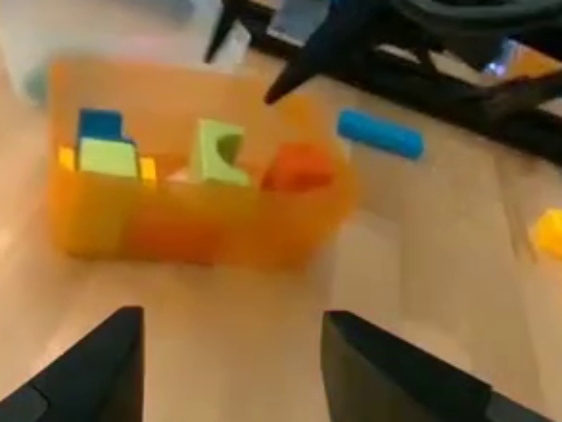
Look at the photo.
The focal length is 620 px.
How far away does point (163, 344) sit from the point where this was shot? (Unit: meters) ~0.329 meters
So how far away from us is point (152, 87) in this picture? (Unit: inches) ~16.5 inches
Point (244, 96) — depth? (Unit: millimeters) ~446 millimeters
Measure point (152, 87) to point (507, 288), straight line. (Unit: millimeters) ~293 millimeters
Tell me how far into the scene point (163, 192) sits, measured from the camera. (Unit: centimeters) ~33.6 centimeters
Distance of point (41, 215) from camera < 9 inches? no
